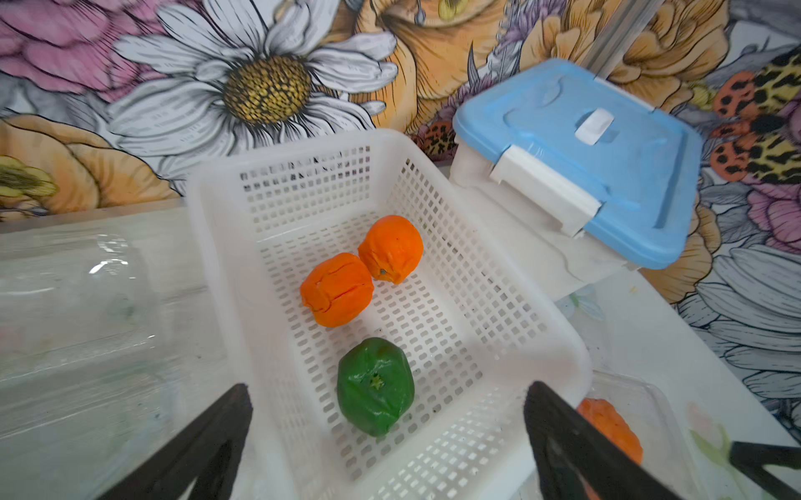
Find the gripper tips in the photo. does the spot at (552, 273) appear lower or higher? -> Higher
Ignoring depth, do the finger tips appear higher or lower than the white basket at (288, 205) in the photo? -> Lower
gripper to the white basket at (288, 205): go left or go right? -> Left
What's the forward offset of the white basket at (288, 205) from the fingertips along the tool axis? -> 27.2 centimetres
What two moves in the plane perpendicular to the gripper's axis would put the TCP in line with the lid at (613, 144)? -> 25.9 centimetres to the right; 3.5 centimetres up
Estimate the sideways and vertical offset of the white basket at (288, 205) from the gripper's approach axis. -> 13.0 centimetres to the left; 3.3 centimetres down
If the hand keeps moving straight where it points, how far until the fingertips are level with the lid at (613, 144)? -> 27.8 centimetres
